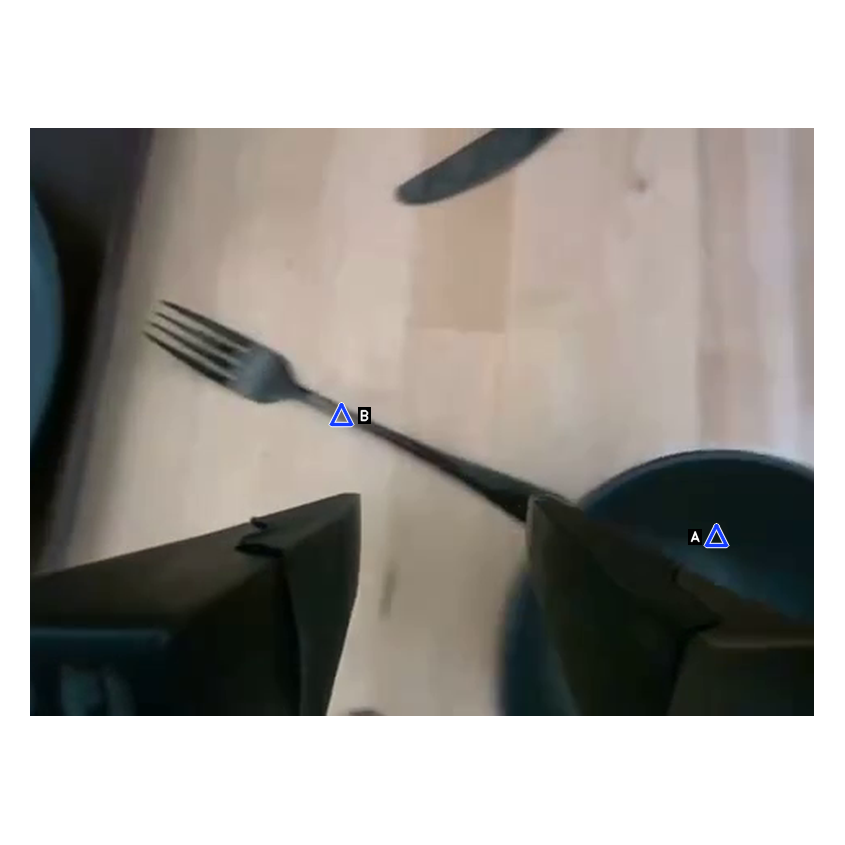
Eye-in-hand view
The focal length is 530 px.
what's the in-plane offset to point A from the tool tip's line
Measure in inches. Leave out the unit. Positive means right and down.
(+4.8, +2.2)
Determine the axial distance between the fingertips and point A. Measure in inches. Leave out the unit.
3.3
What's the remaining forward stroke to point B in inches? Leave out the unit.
5.4
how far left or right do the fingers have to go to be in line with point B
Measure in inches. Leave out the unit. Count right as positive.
-1.1
